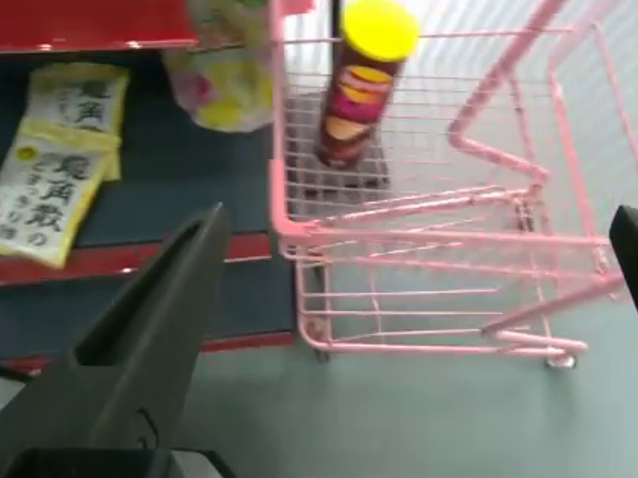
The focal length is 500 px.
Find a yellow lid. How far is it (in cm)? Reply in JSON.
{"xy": [379, 26], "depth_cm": 43.0}
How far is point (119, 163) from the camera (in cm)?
67.7
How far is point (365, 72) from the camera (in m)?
0.441
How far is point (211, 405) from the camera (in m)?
1.063
